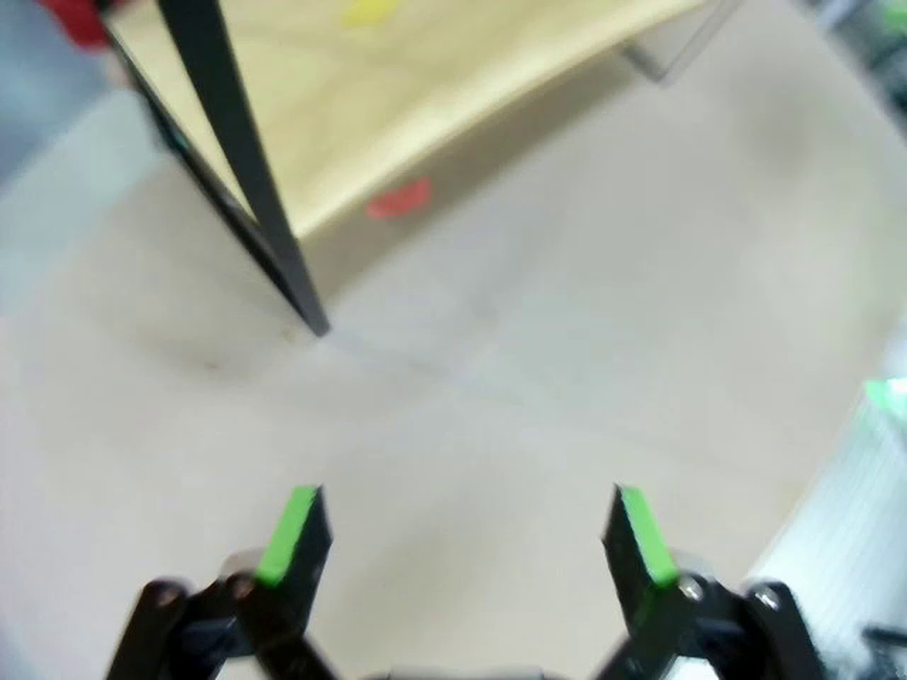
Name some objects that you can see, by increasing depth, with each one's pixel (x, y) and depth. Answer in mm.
wooden shelf: [342, 108], 209 mm
red object: [414, 196], 381 mm

